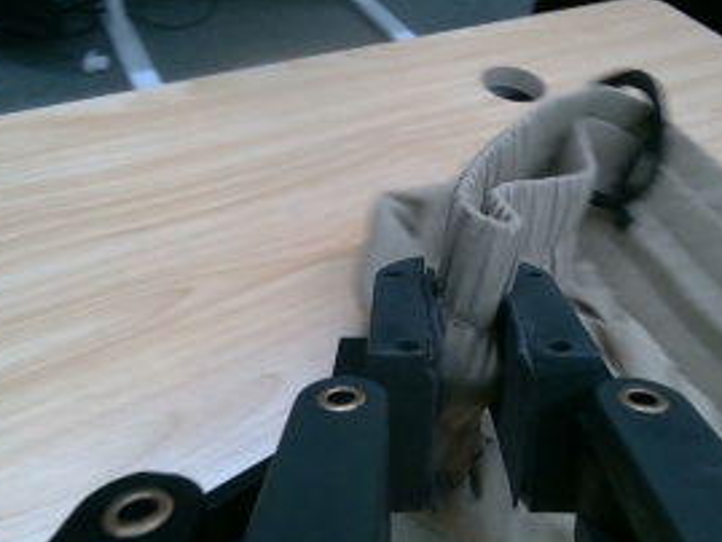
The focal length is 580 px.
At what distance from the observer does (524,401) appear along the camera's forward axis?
81 mm

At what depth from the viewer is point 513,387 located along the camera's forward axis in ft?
0.283

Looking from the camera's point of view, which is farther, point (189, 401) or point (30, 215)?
point (30, 215)

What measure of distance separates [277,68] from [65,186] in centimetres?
17.1

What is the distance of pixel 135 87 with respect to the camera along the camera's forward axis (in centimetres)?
150.5

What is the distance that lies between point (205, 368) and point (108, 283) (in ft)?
0.227

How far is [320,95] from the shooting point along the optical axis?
40.3 cm

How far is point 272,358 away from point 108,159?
0.167 meters

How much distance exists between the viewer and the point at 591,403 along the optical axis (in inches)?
2.87

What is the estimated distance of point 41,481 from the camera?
0.727ft

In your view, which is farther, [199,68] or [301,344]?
[199,68]

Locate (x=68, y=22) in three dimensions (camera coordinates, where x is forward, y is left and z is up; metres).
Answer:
(1.728, 0.838, 0.714)

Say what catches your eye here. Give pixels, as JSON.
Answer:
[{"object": "ribbed waistband", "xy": [503, 205]}]

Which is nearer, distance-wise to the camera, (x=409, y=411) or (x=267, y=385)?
(x=409, y=411)

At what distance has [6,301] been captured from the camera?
273 mm

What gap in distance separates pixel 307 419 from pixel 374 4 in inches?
80.28

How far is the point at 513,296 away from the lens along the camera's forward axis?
9.6 centimetres

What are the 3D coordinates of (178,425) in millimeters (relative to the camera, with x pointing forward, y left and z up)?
(239, 73, -62)
